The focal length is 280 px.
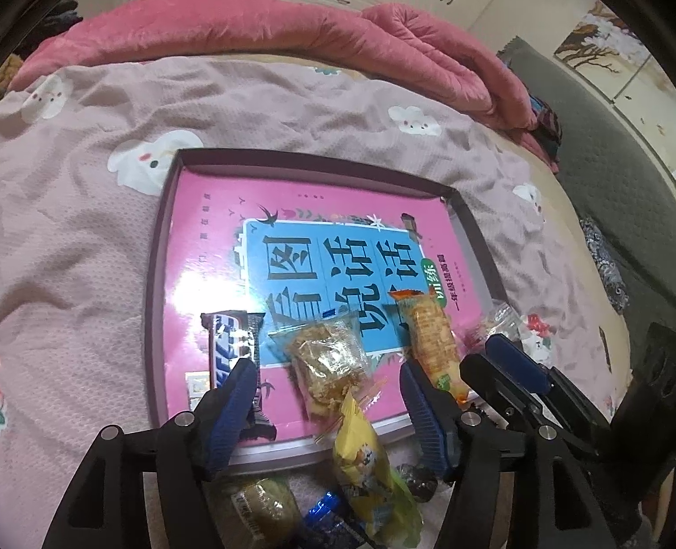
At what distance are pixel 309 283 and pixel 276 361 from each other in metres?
0.063

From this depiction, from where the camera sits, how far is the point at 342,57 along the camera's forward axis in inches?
19.15

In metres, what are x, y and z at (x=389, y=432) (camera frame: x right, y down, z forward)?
(0.033, 0.097, 0.150)

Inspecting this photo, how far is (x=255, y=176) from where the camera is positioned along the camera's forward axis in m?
0.227

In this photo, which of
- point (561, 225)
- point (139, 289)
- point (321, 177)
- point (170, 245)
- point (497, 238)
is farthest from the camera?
point (561, 225)

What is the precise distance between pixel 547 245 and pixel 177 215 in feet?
1.869

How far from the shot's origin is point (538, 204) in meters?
0.421

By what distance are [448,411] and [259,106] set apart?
1.076ft

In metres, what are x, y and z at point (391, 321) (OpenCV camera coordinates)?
(0.042, 0.037, 0.212)

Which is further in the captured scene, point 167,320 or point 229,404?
point 167,320

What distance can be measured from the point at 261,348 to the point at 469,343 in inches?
6.91

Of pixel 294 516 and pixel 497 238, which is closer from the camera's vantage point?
pixel 294 516

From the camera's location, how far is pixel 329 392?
0.142m

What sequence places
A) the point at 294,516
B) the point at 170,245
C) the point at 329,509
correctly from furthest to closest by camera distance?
the point at 170,245, the point at 329,509, the point at 294,516

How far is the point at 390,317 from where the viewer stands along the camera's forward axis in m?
0.214

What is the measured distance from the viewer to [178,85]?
0.227 m

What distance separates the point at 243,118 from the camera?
0.244 metres

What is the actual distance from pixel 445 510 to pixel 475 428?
17.3cm

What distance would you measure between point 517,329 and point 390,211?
17.1 centimetres

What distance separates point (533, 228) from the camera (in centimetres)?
35.8

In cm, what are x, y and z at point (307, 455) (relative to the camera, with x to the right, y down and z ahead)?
(-1.7, 9.9, 12.8)

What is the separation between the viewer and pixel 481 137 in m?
0.510

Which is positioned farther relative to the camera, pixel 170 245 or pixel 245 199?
pixel 245 199
